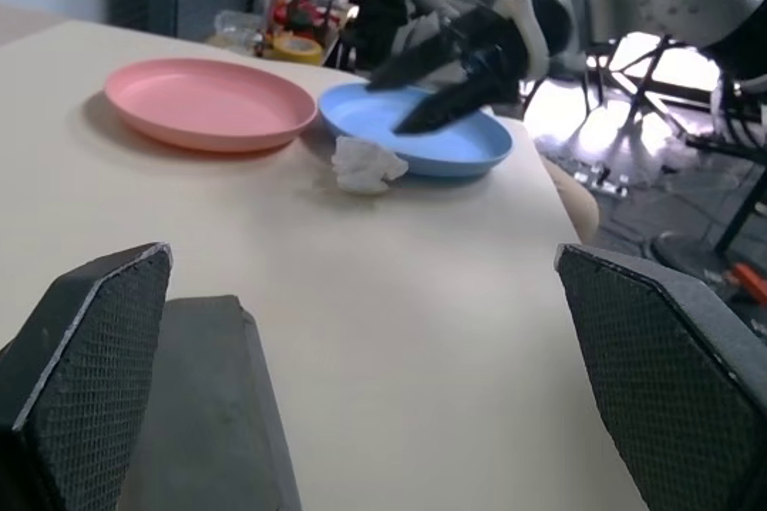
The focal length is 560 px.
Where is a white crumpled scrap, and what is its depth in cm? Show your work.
Position in the image: (366, 165)
Edges: (332, 160), (400, 177)
Size in the image = sqrt((400 - 332)**2 + (177 - 160)**2) = 70 px
Actual size ~ 5.6 cm
Depth = focal length * actual size / size in the image = 560 * 5.6 / 70 = 44.8 cm
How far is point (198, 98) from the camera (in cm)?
55.5
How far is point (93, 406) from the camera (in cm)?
6.9
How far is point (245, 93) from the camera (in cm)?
59.0
